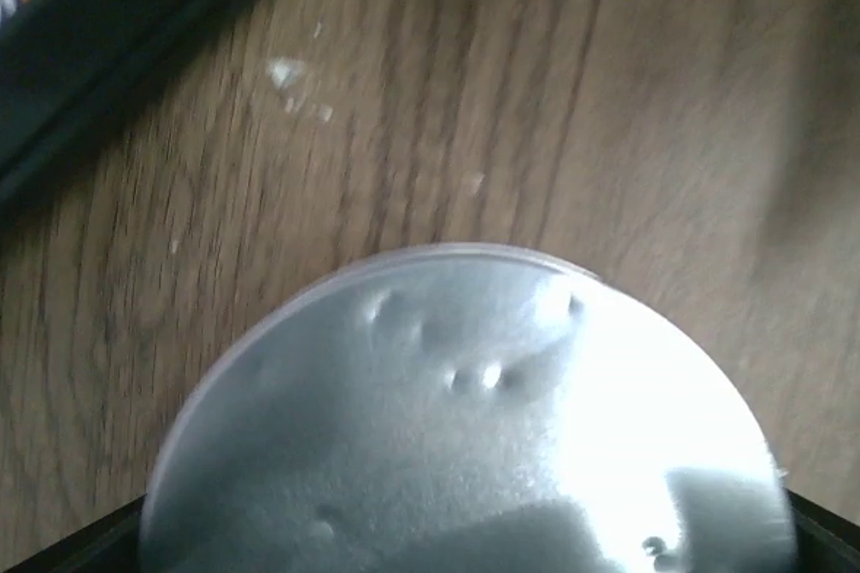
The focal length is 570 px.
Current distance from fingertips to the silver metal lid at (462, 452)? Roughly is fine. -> The distance from the fingertips to the silver metal lid at (462, 452) is 3 centimeters.
